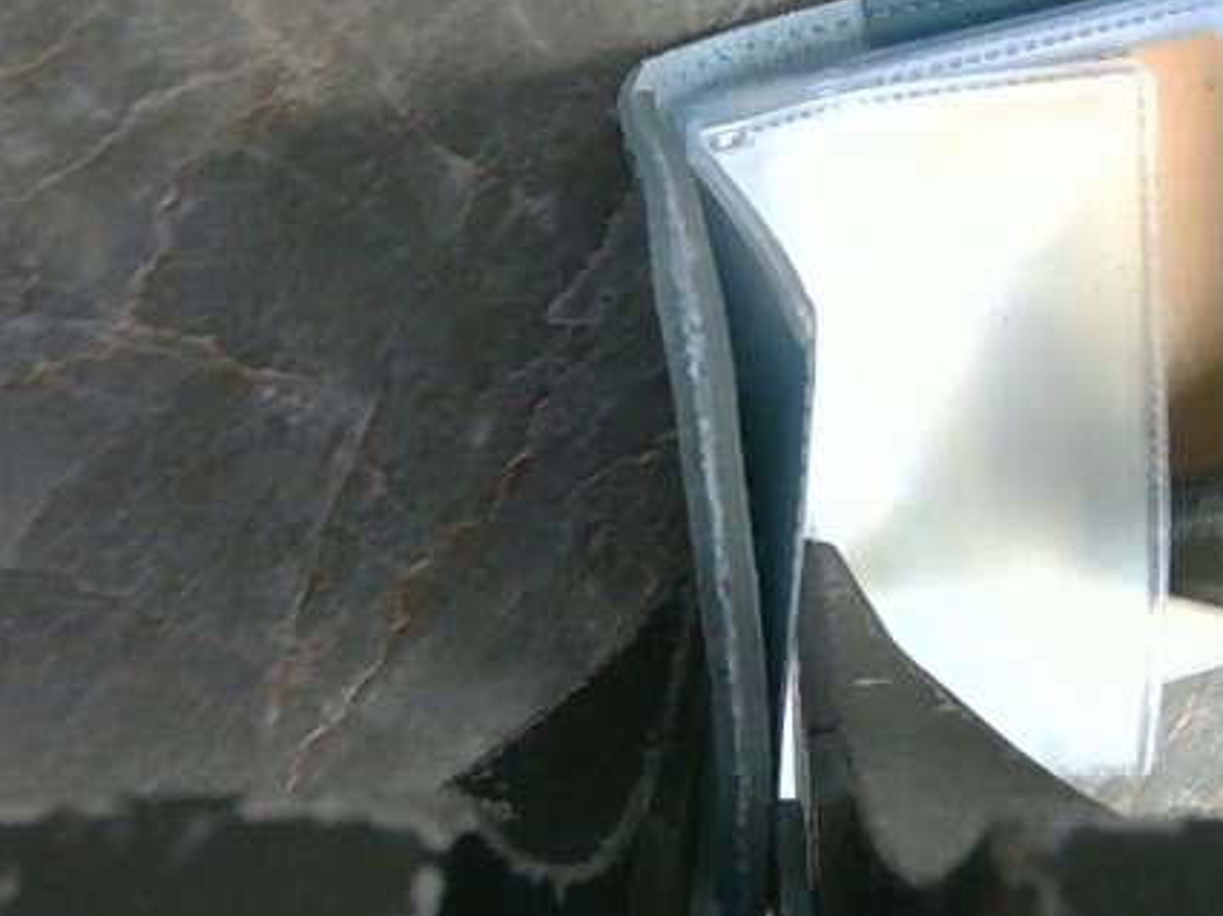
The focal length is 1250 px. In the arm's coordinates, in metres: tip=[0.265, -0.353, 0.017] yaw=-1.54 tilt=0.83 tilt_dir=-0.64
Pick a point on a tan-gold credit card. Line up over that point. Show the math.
Tan-gold credit card: pixel (1198, 208)
Going straight down, the gripper lands at: (723, 546)
Error right in the picture ≈ 0.047 m
Error up in the picture ≈ 0.042 m
Picture right, in the arm's axes = (cos(yaw), sin(yaw)) = (cos(-1.54), sin(-1.54)) = (0.031, -1.000)
Picture up, in the arm's axes = (-sin(yaw), cos(yaw)) = (1.000, 0.031)
Move = error right × picture right + error up × picture up = 0.047 × (0.031, -1.000) + 0.042 × (1.000, 0.031) = (0.043, -0.046) m
Target = tip + move = (0.265, -0.353) + (0.043, -0.046) = (0.308, -0.399) m
Length of the move = √(0.043² + (-0.046)²) = 0.063 m
Lined up before the move (within 0.02 m)? 0.063 ≥ 0.02, so no
